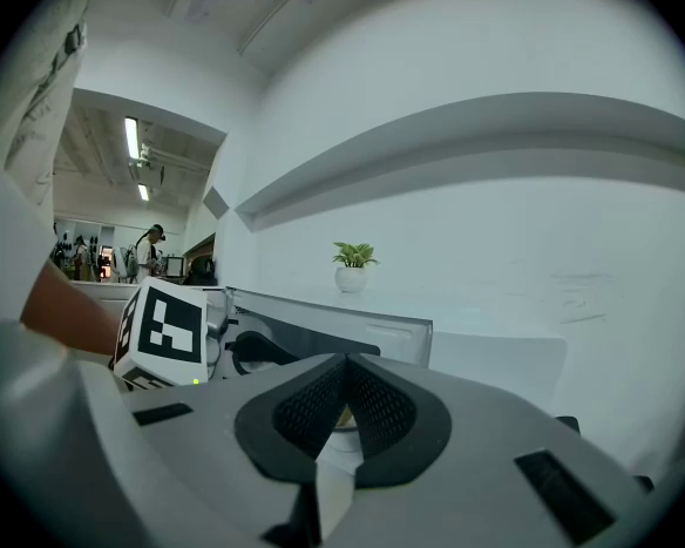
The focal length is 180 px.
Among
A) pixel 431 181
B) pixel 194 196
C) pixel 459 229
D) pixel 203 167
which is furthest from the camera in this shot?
pixel 194 196

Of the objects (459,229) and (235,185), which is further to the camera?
(235,185)

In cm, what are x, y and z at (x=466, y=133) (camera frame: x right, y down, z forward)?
(36.9, -41.8, 37.1)

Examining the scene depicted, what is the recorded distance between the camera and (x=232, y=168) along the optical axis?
1105mm

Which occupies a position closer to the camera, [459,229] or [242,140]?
[459,229]

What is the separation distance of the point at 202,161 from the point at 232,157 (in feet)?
8.184

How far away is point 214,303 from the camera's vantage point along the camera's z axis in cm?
27.7

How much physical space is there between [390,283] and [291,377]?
517 millimetres

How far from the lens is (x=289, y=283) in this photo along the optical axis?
904 mm

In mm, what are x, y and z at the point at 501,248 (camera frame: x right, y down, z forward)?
(411, -63, 361)

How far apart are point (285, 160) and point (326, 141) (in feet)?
0.905

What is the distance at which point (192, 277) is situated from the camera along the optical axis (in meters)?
1.266

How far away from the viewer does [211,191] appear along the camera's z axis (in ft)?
3.565

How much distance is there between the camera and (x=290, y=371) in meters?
0.085

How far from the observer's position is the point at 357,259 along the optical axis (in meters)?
0.306

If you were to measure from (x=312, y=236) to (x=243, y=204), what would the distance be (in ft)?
2.150

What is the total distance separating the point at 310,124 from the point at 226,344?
87.2cm

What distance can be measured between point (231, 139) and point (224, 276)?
1109 mm

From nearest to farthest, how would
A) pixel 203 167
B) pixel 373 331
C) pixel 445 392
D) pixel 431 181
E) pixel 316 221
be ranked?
pixel 445 392 < pixel 373 331 < pixel 431 181 < pixel 316 221 < pixel 203 167

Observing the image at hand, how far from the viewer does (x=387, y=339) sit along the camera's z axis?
0.507ft

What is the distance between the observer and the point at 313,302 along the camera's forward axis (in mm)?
199

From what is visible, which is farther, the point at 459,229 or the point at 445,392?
the point at 459,229

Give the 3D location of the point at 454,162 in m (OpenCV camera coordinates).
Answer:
(0.345, -0.341, 0.430)
